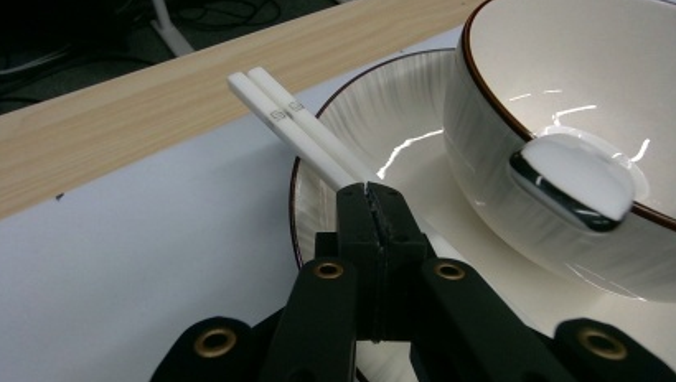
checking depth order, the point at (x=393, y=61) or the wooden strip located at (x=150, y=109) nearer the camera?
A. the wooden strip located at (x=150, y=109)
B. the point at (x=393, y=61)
B
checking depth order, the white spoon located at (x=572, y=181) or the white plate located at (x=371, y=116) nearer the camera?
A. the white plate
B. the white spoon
B
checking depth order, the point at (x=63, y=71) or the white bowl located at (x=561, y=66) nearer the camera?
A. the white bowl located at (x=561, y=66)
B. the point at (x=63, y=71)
A
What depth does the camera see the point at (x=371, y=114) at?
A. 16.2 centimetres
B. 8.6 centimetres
A
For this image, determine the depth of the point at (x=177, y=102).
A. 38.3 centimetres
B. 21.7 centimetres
B
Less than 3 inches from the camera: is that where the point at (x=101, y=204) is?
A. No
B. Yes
A
